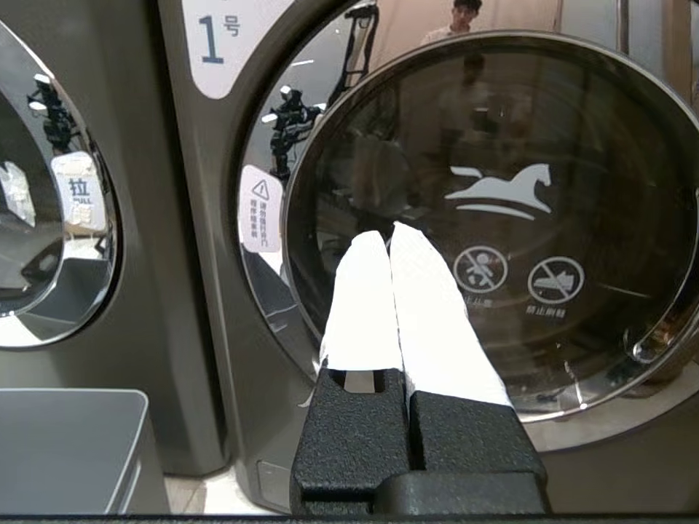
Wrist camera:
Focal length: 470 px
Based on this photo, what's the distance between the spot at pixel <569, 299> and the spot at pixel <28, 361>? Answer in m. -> 0.807 m
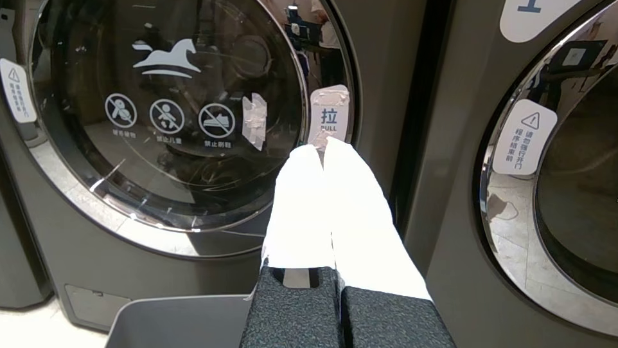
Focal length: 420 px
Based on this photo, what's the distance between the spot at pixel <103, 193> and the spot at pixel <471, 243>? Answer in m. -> 0.590 m
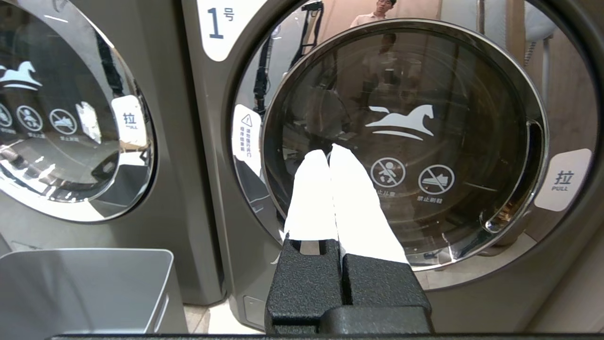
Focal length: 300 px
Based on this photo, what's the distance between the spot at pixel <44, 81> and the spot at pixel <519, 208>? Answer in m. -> 0.861 m
